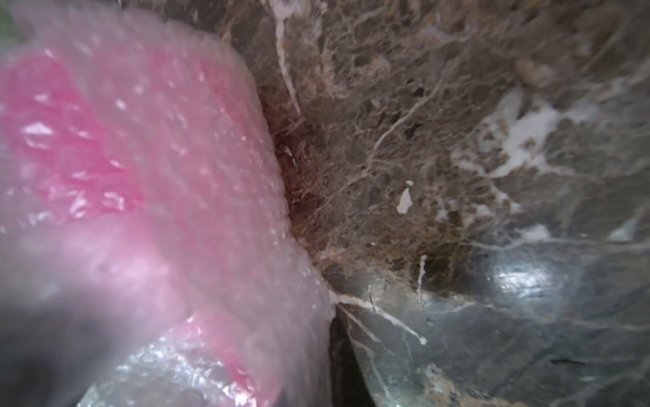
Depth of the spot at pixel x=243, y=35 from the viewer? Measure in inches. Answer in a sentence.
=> The camera is 5.0 in from the spot at pixel x=243, y=35.
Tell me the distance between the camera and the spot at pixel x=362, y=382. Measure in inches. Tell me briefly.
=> 2.5 in, roughly.
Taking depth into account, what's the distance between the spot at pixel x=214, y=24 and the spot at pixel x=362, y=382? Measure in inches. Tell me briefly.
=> Roughly 6.9 in in a straight line.
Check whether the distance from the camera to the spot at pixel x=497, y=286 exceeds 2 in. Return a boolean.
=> true
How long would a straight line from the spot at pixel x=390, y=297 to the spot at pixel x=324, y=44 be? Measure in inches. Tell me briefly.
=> Somewhere around 4.8 in.
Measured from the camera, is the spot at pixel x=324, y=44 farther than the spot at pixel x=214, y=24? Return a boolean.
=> false
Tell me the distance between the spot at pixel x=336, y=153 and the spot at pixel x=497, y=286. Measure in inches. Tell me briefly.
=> Just about 3.5 in.
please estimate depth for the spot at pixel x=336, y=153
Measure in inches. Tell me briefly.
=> Approximately 4.5 in.
